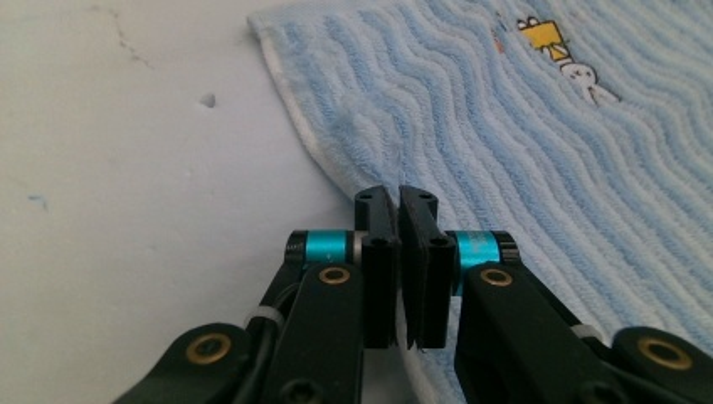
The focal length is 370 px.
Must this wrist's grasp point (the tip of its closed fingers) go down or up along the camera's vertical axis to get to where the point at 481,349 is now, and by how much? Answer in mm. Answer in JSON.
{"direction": "down", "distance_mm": 19}

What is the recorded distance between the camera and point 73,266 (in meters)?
0.100

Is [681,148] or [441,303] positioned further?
[681,148]

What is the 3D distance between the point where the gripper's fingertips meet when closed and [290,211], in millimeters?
31

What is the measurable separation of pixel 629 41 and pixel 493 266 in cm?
19.1

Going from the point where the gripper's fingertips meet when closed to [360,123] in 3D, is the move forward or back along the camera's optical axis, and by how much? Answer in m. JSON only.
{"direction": "forward", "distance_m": 0.025}

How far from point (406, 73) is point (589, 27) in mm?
114

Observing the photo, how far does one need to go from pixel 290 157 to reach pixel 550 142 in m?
0.104

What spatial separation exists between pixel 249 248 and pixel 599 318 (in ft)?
0.354

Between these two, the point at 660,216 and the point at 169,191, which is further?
the point at 660,216

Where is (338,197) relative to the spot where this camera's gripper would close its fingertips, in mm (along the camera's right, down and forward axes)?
(-16, -9, 8)

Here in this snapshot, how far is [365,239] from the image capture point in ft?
0.256

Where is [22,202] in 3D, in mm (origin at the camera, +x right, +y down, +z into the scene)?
(-99, 0, 107)

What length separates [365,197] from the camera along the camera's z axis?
3.78 inches

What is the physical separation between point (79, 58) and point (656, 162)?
231 mm

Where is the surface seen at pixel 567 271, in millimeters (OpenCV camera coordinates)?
(69, 23, 119)

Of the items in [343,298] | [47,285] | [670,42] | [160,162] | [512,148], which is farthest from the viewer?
[670,42]

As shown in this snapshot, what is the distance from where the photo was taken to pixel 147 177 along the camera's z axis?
0.381 ft

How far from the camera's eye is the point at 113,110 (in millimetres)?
127

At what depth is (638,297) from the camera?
11.8cm

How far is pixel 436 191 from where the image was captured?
0.128 metres

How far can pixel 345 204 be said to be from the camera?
12.1cm

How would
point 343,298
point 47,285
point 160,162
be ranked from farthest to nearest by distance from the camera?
point 160,162 > point 47,285 > point 343,298

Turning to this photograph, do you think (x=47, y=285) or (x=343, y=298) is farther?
(x=47, y=285)

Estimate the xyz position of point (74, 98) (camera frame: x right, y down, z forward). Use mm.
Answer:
(-99, -36, 127)

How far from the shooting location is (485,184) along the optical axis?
0.132 m

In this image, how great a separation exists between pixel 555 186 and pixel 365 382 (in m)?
0.099
